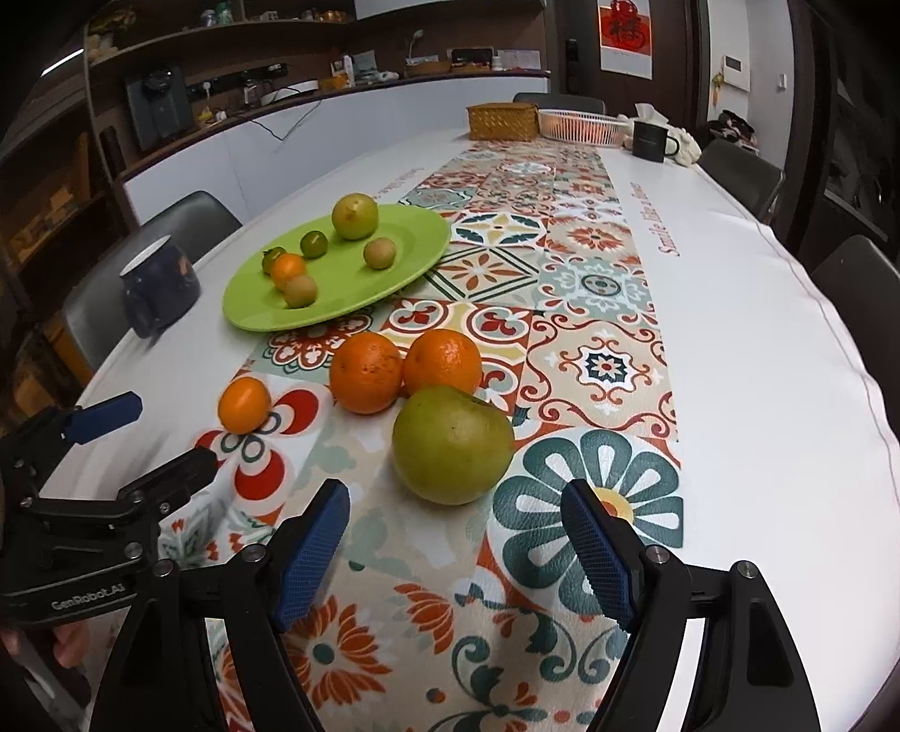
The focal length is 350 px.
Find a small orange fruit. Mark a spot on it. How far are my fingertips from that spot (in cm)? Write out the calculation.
Where the fingertips would meet: pixel (458, 483), depth ≈ 12.9 cm
Small orange fruit: pixel (367, 364), depth ≈ 16.4 cm
Forward = object depth - fingertip depth = 16.4 - 12.9 = 3.5 cm
Right of the fingertips ≈ -4.4 cm
Down from the fingertips ≈ -4.8 cm
Total distance = √(forward² + right² + down²) = √(3.5² + (-4.4)² + (-4.8)²) = 7.4 cm
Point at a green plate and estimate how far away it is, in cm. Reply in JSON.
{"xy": [348, 285], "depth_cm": 26.7}
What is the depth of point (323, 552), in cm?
9.2
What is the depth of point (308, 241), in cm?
29.9
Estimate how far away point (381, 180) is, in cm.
51.0
